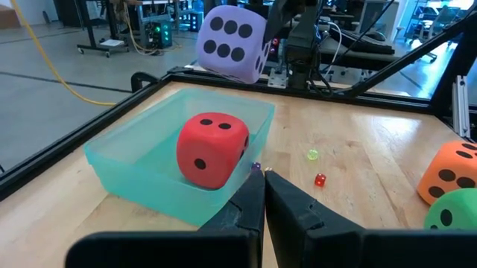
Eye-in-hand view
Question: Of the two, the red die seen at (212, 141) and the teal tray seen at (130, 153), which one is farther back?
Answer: The teal tray is the more distant one.

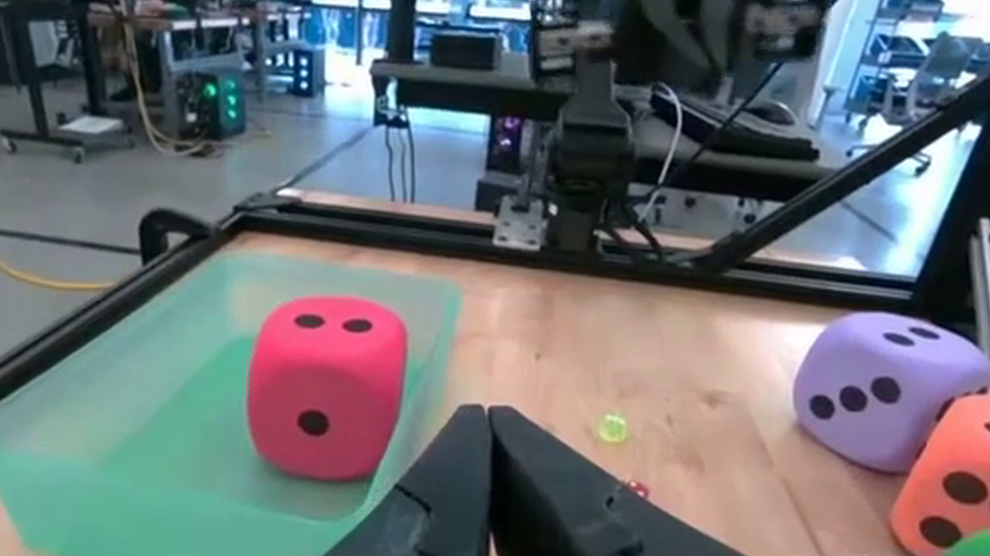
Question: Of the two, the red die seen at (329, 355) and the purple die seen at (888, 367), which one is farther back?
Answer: The purple die is the more distant one.

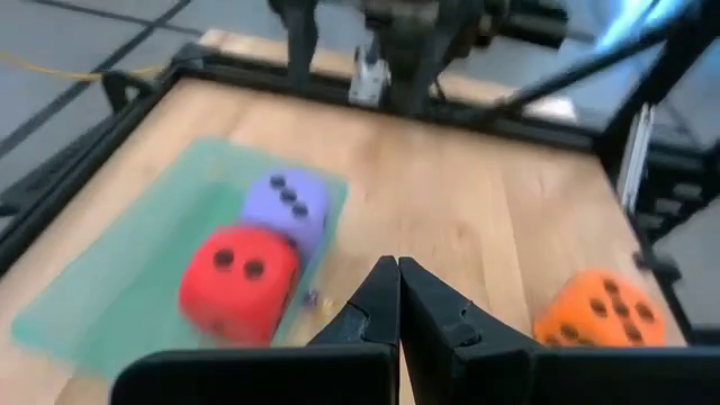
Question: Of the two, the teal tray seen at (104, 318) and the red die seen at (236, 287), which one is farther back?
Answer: The teal tray is the more distant one.

